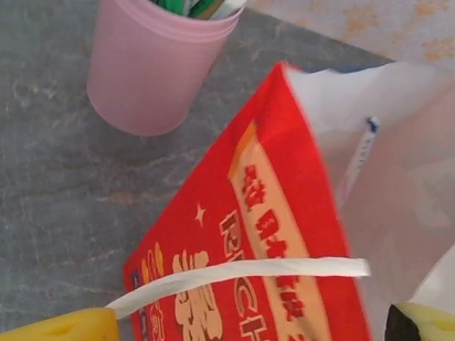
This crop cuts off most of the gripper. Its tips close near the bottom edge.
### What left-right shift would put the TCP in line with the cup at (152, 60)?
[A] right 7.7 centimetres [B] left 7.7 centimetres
[B]

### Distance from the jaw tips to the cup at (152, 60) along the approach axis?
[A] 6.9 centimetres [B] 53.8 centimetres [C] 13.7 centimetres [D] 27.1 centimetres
[D]

